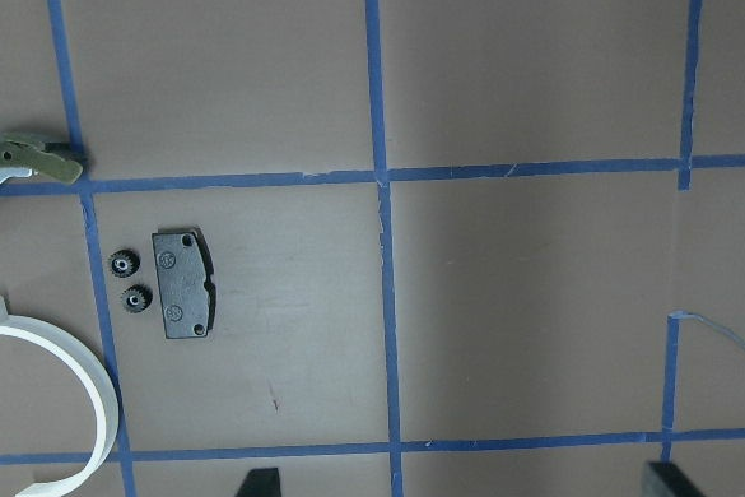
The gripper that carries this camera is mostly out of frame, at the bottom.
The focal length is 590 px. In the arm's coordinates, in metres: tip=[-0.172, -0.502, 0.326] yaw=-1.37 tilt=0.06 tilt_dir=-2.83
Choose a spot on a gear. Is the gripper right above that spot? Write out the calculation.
Gear: at (136, 296)
Where the gripper would land: (426, 266)
Error right in the image: about -0.237 m
Error up in the image: about -0.017 m
Image right, in the arm's axes = (cos(yaw), sin(yaw)) = (cos(-1.37), sin(-1.37)) = (0.199, -0.980)
Image up, in the arm's axes = (-sin(yaw), cos(yaw)) = (0.980, 0.199)
Move = error right * image right + error up * image up = -0.237 * (0.199, -0.980) + (-0.017) * (0.980, 0.199) = (-0.064, 0.229) m
Goal = tip + move = (-0.172, -0.502) + (-0.064, 0.229) = (-0.236, -0.273) m
Distance to move = sqrt((-0.064)^2 + 0.229^2) = 0.238 m
Lined up (within 0.02 m)? 0.238 >= 0.02, so no
